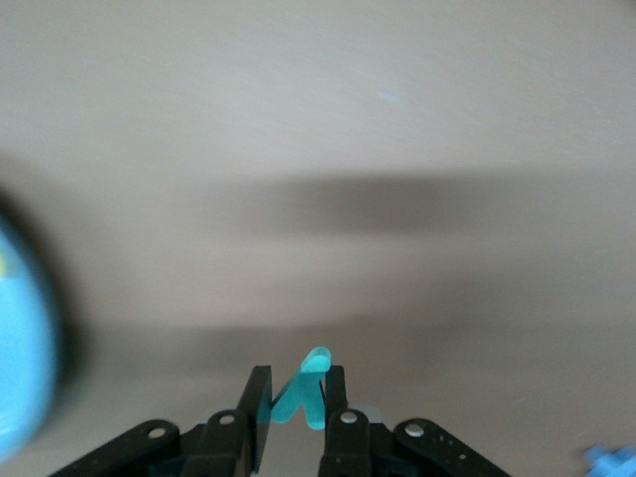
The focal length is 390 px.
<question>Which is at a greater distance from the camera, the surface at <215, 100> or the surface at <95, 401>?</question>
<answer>the surface at <95, 401></answer>
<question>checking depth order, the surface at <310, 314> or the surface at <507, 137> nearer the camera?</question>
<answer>the surface at <507, 137></answer>
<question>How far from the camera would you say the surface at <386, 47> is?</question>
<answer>17.8 cm</answer>
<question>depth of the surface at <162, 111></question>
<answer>19.4 cm</answer>
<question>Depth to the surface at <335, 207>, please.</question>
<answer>19.8 cm</answer>
